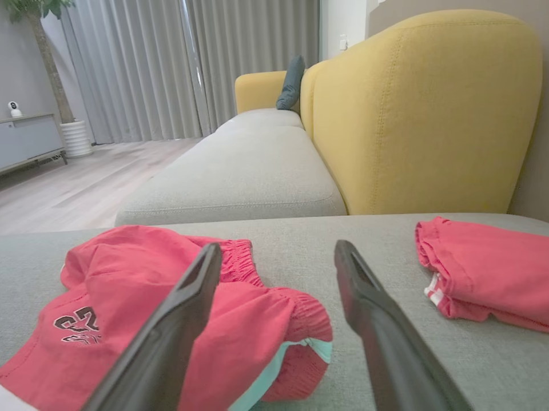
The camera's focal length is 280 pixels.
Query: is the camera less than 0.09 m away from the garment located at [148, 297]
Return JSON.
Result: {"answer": false}
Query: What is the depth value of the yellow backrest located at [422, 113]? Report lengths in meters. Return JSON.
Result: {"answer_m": 0.49}
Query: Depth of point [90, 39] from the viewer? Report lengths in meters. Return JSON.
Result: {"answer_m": 3.41}
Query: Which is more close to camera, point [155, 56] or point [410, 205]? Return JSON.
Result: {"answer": "point [410, 205]"}
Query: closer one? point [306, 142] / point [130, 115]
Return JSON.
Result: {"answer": "point [306, 142]"}
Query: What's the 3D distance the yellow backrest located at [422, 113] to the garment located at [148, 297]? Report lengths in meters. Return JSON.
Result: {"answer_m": 0.51}
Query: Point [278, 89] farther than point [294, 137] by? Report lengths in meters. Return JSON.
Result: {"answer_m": 1.43}
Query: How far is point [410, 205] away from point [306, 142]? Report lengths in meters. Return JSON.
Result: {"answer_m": 0.68}
